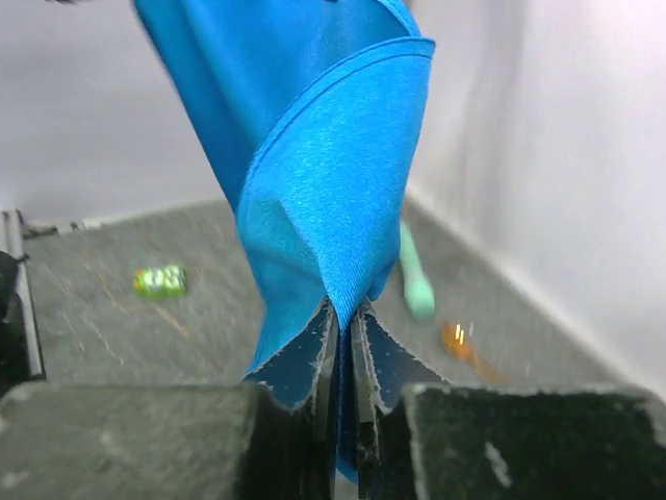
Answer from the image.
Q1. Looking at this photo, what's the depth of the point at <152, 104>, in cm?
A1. approx. 78.2cm

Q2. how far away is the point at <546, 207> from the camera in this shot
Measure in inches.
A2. approx. 28.9in

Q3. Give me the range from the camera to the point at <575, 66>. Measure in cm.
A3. approx. 64.1cm

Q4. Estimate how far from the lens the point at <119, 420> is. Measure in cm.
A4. approx. 3.3cm

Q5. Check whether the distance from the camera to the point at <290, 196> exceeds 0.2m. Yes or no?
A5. no

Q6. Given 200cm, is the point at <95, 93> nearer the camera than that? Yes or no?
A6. yes

